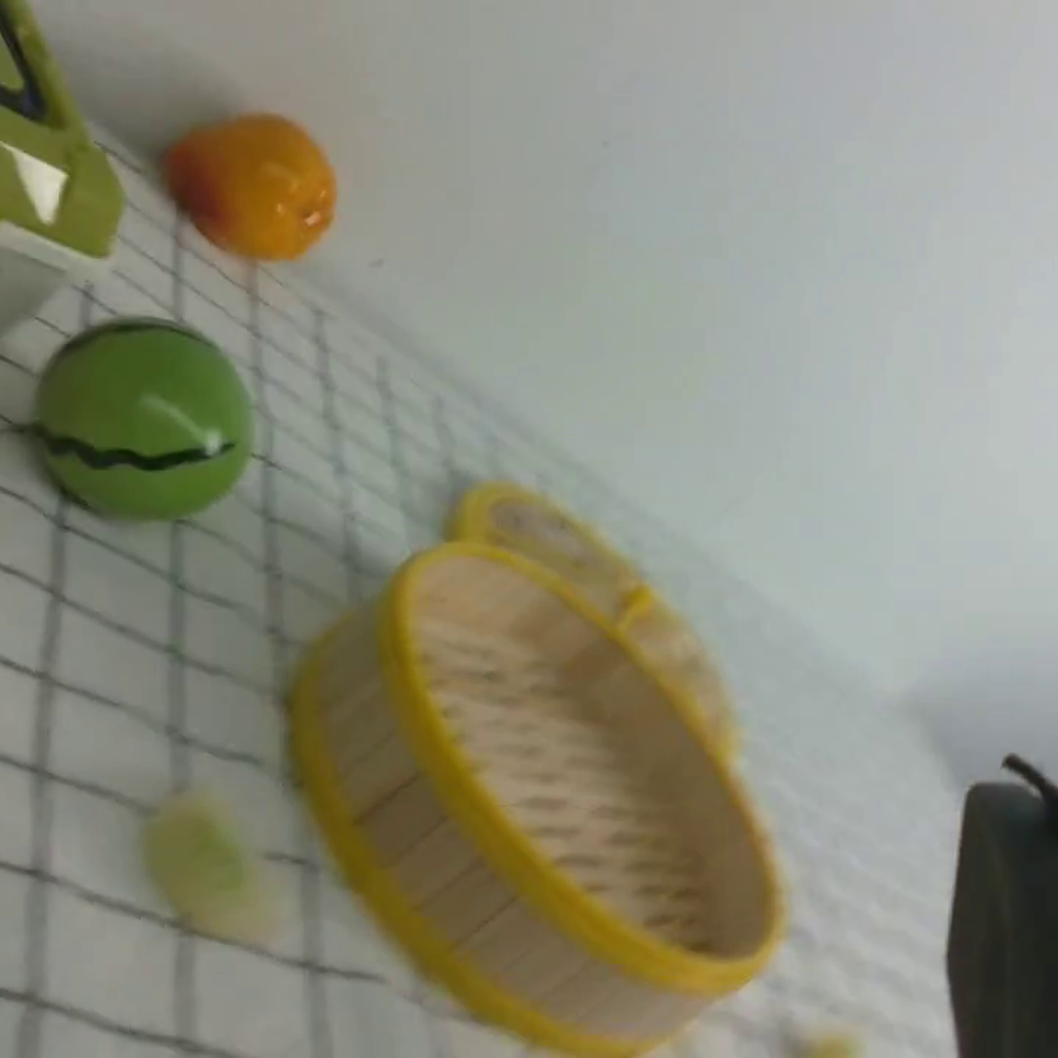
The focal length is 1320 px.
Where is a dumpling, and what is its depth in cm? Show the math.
Position in the image: (207, 869)
Edges: (163, 805), (249, 944)
Size in pixels = sqrt((249 - 163)**2 + (944 - 805)**2) = 163 px
Physical size ~ 5.2 cm
Distance from the camera = focal length * physical size / size in pixels = 1320 * 5.2 / 163 = 42.1 cm
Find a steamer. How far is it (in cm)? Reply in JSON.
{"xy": [406, 869], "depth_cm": 46.9}
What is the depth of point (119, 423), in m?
0.48
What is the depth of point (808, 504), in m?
1.02
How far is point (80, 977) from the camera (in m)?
0.36
